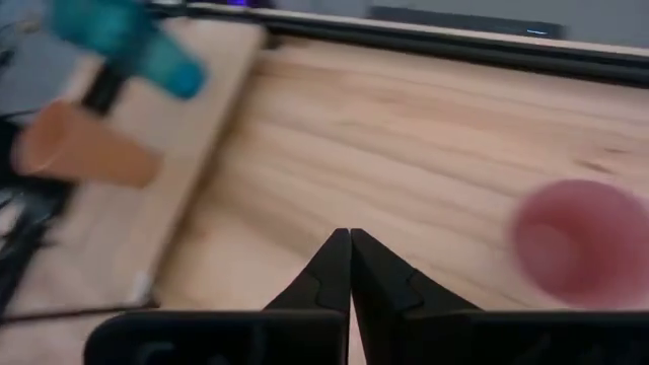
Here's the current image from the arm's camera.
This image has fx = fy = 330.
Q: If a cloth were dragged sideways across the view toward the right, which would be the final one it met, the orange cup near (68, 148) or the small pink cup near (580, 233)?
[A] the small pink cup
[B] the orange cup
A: A
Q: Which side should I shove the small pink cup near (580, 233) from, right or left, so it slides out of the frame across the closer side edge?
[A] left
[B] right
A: A
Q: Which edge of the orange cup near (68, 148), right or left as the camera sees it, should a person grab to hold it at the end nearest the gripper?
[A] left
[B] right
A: B
